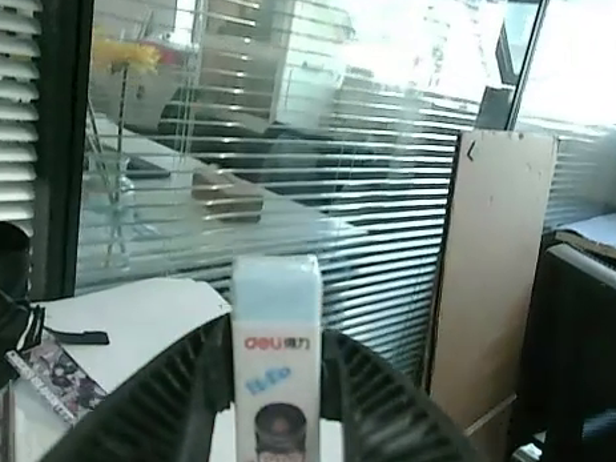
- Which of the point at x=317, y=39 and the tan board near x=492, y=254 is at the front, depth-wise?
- the point at x=317, y=39
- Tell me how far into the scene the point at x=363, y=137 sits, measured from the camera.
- about 975mm
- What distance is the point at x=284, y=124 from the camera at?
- about 869mm
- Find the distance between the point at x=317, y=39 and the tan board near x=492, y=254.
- about 583mm
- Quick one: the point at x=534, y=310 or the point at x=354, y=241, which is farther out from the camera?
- the point at x=534, y=310
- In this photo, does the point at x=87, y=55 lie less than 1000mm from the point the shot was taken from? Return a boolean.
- true
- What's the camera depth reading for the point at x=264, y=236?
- about 911mm
